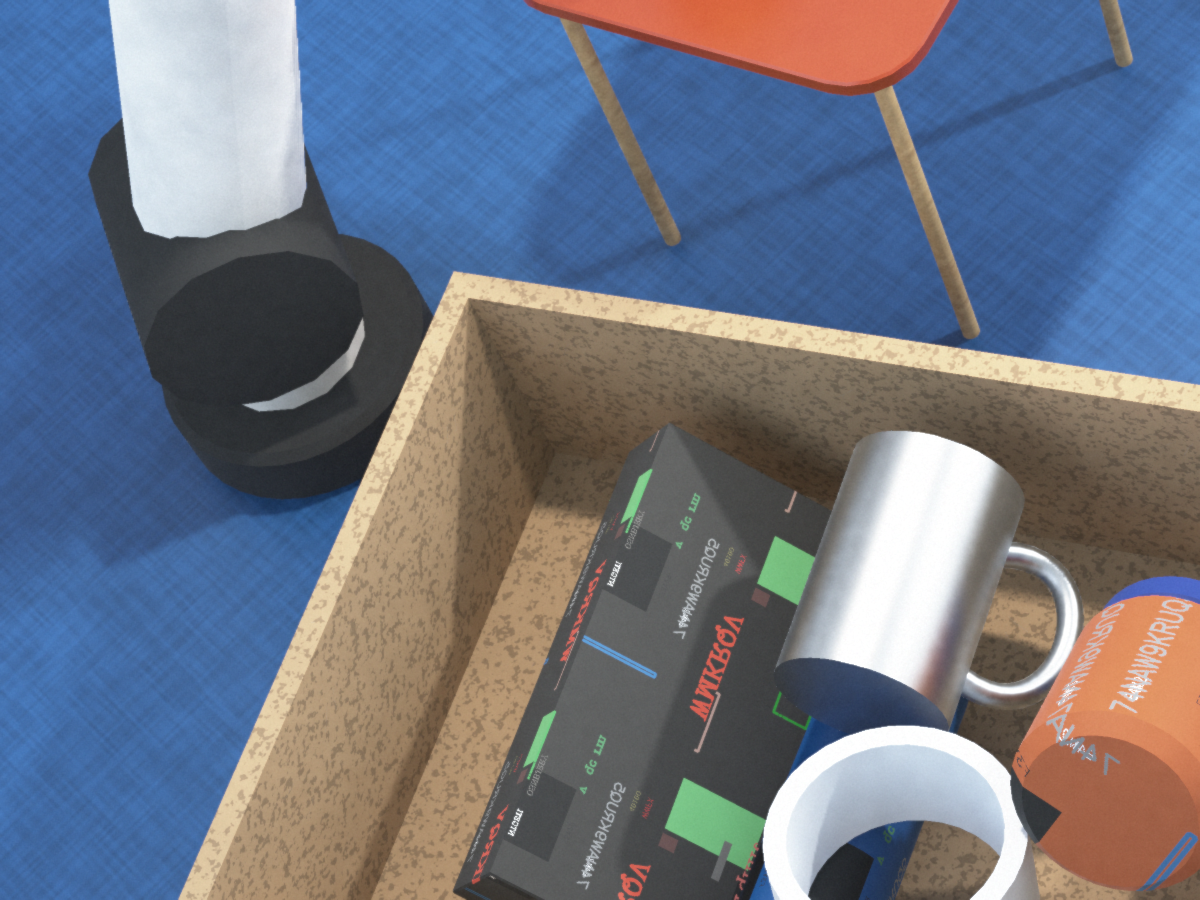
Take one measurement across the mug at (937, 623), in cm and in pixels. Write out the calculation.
Actual size ≈ 10.1 cm
Opposite edges: (901, 725), (995, 463)
Size in the image = √((995 - 901)² + (725 - 463)²) = 278 px
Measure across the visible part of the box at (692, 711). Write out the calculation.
Actual size ≈ 10.2 cm
Opposite edges: (548, 653), (796, 753)
Size in the image = √((796 - 548)² + (753 - 653)²) = 267 px
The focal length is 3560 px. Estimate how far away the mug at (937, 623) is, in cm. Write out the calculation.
Depth = focal length · actual size / size in the image = 3560 · 10.1 / 278 = 129.3 cm
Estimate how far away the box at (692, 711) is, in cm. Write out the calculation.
Depth = focal length · actual size / size in the image = 3560 · 10.2 / 267 = 136.0 cm
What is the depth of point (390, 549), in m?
1.373
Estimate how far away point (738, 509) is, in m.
1.370
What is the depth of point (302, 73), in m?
1.652
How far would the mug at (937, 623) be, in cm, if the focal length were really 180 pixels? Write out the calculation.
Depth = focal length · actual size / size in the image = 180 · 10.1 / 278 = 6.5 cm
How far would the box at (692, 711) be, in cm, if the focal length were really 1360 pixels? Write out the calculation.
Depth = focal length · actual size / size in the image = 1360 · 10.2 / 267 = 52.0 cm
